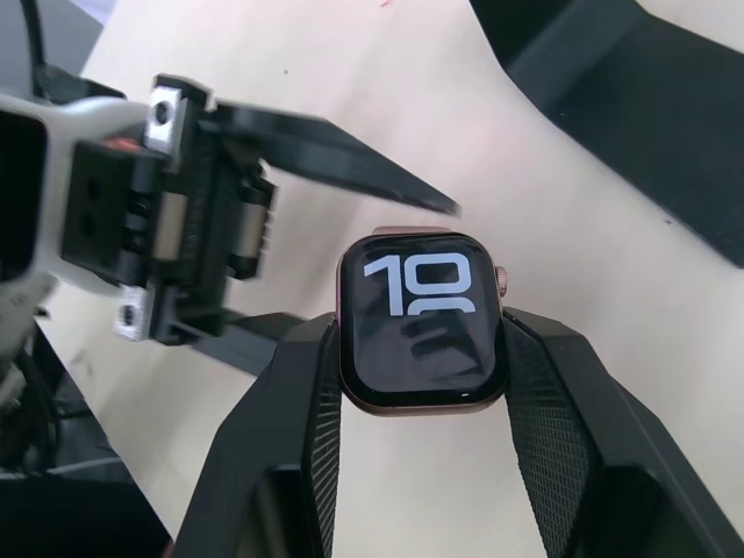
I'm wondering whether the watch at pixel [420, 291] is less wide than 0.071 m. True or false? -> true
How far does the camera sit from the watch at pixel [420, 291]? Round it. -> 0.10 m
